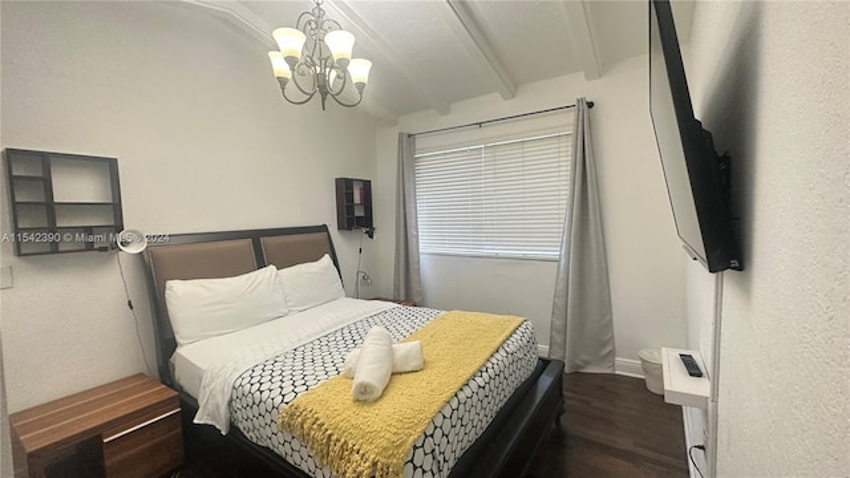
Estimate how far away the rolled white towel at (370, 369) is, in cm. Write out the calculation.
Edge pixels: (383, 327), (364, 402)
True size ≈ 33.2 cm
Size in pixels = √((383 - 364)² + (402 - 327)²) = 77 px
Focal length ≈ 350 px
Depth = focal length × true size / size in pixels = 350 × 33.2 / 77 = 150.9 cm
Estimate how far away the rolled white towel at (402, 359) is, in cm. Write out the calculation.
Edge pixels: (343, 365), (423, 355)
True size ≈ 38.0 cm
Size in pixels = √((423 - 343)² + (365 - 355)²) = 81 px
Depth = focal length × true size / size in pixels = 350 × 38.0 / 81 = 164.2 cm
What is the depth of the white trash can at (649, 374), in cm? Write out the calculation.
Edge pixels: (649, 348), (653, 393)
True size ≈ 34.2 cm
Size in pixels = √((653 - 649)² + (393 - 348)²) = 45 px
Depth = focal length × true size / size in pixels = 350 × 34.2 / 45 = 266.0 cm
